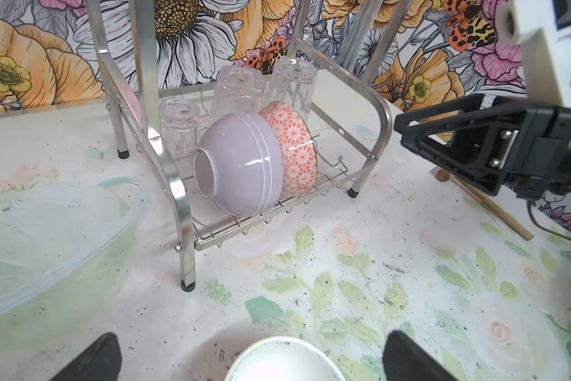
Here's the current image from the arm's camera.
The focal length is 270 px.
[request] Should the gripper move to the right or to the left in order to line up with the dish rack at [130, 110]? Format: JSON
[reply] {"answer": "left"}
[request] Keeping the orange patterned bowl at [297, 143] where it is, which way must the dish rack at [130, 110] be moved to reach it, right or left? Format: JSON
[reply] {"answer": "right"}
[request] Tell me if the white bowl at [238, 157] is on the right or left side of the gripper as shown in the photo. Format: JSON
[reply] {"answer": "left"}
[request] Will the fingertips go beyond the dish rack at [130, 110] if the gripper is pushed forward 40 cm? Format: JSON
[reply] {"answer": true}
